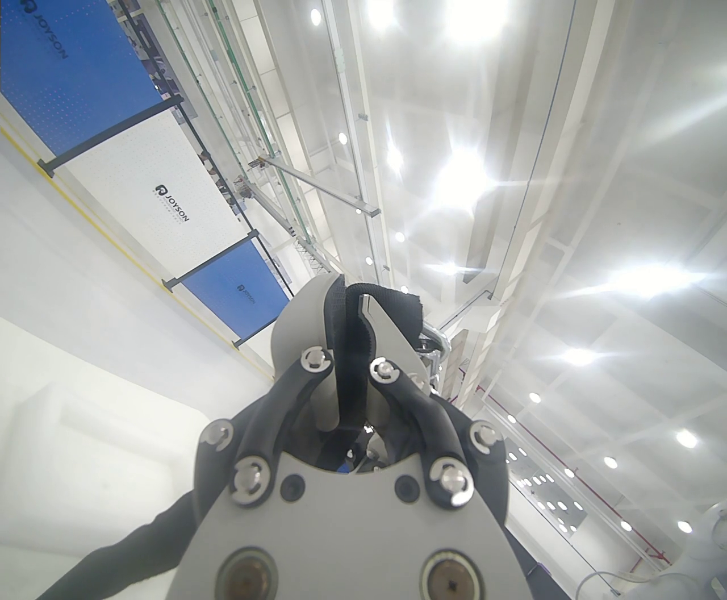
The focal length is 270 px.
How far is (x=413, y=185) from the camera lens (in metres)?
4.69

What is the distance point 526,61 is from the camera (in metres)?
2.76

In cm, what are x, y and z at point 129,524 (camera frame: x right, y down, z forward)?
(-26.6, 26.7, 29.4)

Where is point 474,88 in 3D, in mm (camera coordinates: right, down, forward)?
(1454, -2516, 3094)

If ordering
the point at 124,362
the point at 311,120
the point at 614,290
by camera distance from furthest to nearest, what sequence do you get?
the point at 311,120
the point at 614,290
the point at 124,362

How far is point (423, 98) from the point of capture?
3.62 metres

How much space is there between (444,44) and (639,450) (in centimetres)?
727.0

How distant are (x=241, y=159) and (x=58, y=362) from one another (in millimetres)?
7844

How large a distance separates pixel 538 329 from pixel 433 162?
3679 mm

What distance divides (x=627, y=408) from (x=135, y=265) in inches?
291.06

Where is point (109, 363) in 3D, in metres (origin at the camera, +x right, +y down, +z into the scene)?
(-1.480, 0.389, 1.572)

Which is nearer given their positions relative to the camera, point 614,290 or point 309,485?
point 309,485

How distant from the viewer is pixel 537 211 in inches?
139.14

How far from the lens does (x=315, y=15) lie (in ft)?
12.36

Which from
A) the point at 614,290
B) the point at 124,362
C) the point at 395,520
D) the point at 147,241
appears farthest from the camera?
the point at 614,290

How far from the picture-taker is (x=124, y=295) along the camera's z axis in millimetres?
2122

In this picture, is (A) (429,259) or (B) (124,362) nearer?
(B) (124,362)

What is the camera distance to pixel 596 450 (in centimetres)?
542.4

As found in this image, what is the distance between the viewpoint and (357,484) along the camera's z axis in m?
0.06

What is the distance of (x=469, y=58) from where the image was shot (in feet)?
9.59

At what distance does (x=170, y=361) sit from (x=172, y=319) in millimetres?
594

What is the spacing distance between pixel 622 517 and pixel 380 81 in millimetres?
10369

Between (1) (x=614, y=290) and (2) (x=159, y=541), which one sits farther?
(1) (x=614, y=290)
